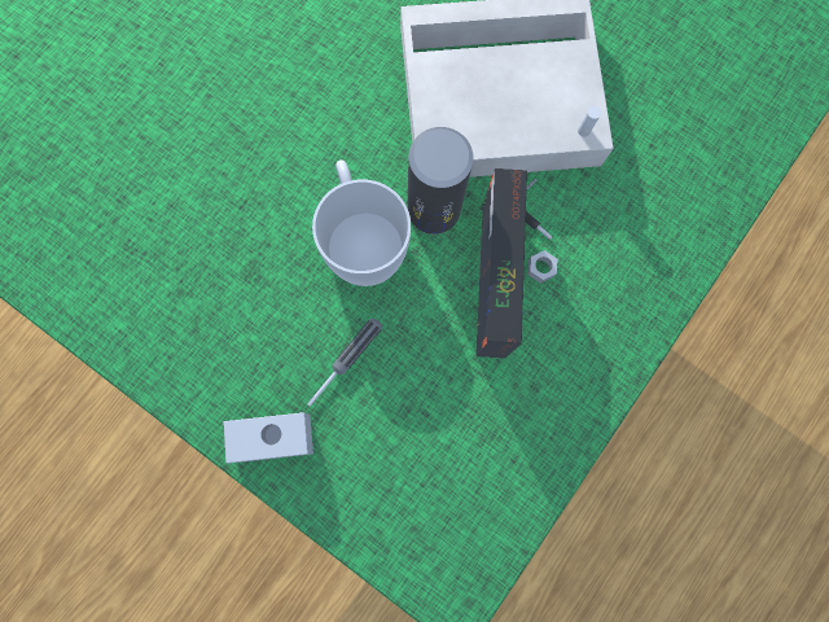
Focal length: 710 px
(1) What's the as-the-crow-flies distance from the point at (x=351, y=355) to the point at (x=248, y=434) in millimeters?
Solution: 118 millimetres
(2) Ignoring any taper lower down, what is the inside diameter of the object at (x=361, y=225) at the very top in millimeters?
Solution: 82 millimetres
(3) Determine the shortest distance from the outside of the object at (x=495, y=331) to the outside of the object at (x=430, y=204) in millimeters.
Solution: 22 millimetres
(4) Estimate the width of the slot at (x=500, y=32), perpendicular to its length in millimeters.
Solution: 30 millimetres
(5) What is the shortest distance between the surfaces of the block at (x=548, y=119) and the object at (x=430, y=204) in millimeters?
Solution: 5 millimetres
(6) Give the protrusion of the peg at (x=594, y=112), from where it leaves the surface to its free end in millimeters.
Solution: 37 millimetres
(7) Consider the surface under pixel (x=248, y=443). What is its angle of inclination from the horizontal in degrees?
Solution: 0 deg
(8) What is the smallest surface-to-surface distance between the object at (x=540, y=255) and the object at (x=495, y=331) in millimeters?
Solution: 19 millimetres
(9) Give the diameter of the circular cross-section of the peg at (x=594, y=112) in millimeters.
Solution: 12 millimetres
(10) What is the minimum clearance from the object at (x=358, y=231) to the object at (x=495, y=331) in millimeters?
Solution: 70 millimetres
